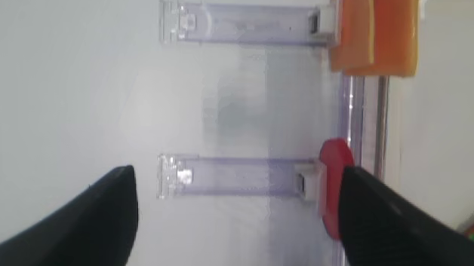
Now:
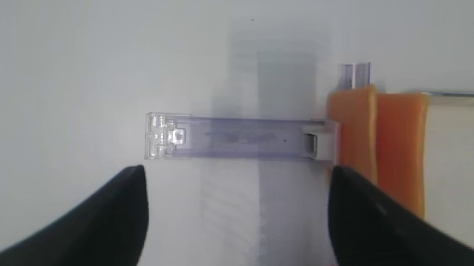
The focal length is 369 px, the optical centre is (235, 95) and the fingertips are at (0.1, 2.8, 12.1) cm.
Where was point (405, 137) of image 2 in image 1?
out of view
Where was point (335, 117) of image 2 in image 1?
out of view
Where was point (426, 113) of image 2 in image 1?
out of view
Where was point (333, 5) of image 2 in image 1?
out of view
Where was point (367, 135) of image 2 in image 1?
out of view
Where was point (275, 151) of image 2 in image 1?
[281, 37]
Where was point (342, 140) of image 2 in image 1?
[343, 9]
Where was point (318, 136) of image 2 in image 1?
[321, 11]
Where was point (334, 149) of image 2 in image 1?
[336, 22]
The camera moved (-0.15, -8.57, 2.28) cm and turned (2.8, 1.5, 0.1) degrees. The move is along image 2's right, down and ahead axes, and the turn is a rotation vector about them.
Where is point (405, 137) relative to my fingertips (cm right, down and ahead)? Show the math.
In image 1: out of view, so can't triangulate
Estimated depth ~ 24.0 cm
Right of the camera = (x - centre x) * depth / focal length = (405 - 235) * 24.0 / 369 = 11.1 cm
Down from the camera = (y - centre y) * depth / focal length = (137 - 95) * 24.0 / 369 = 2.7 cm
Offset = (right, down, depth) - fingertips = (11.1, 2.7, 24.0) - (0.1, 2.8, 12.1) = (11.0, -0.1, 11.9) cm
Would the fingertips close on that exact spot? no
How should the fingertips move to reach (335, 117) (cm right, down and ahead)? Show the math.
In image 1: out of view, so can't triangulate
Estimated depth ~ 28.8 cm
Right of the camera = (x - centre x) * depth / focal length = (335 - 235) * 28.8 / 369 = 7.8 cm
Down from the camera = (y - centre y) * depth / focal length = (117 - 95) * 28.8 / 369 = 1.7 cm
Offset = (right, down, depth) - fingertips = (7.8, 1.7, 28.8) - (0.1, 2.8, 12.1) = (7.7, -1.1, 16.7) cm
Would the fingertips close on that exact spot? no
